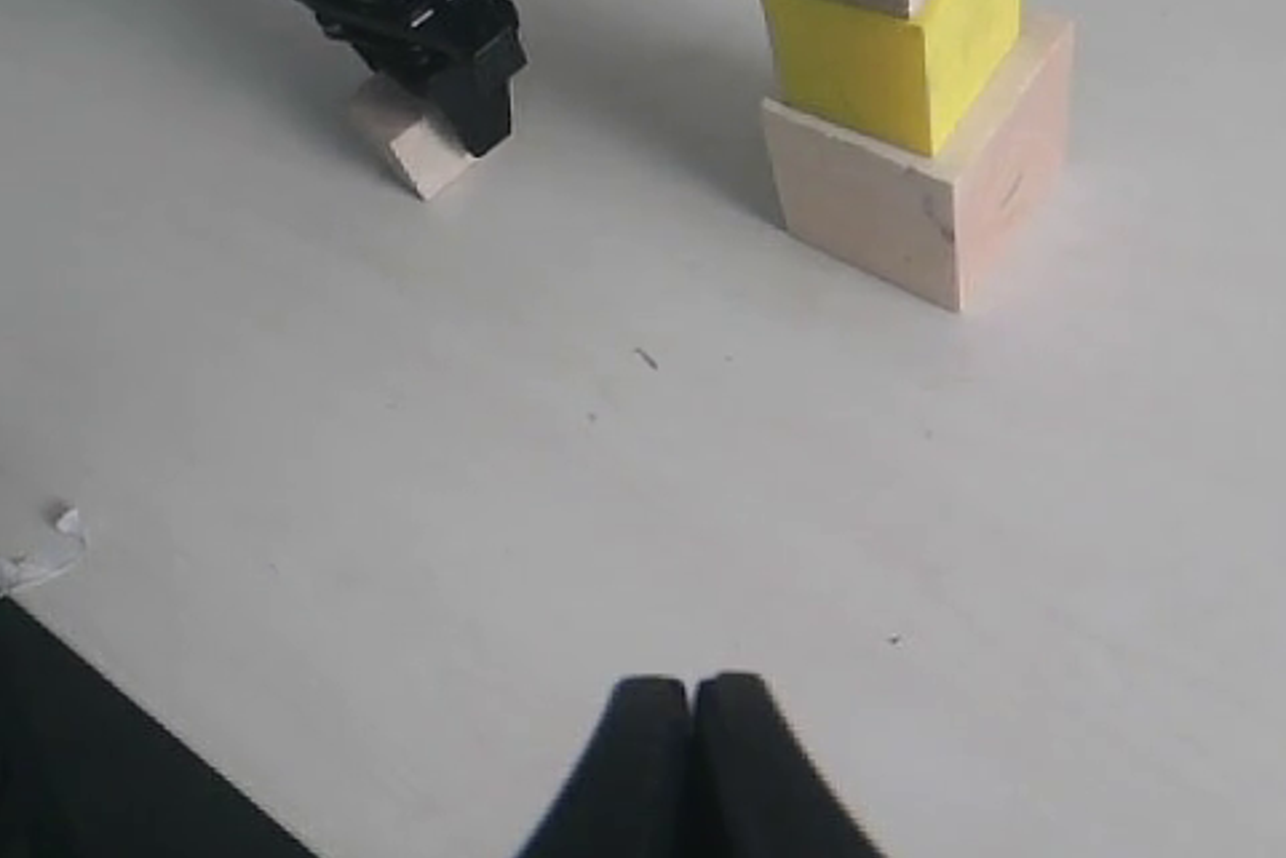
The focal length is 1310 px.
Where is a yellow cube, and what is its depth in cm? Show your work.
Position in the image: (878, 73)
Endpoints: (782, 86), (1019, 3)
Size in pixels = sqrt((1019 - 782)^2 + (86 - 3)^2) = 251 px
Physical size ≈ 8.1 cm
Depth = focal length * physical size / size in pixels = 1310 * 8.1 / 251 = 42.3 cm
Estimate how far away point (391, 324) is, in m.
0.556
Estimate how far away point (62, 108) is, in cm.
66.6
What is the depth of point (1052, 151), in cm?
49.5
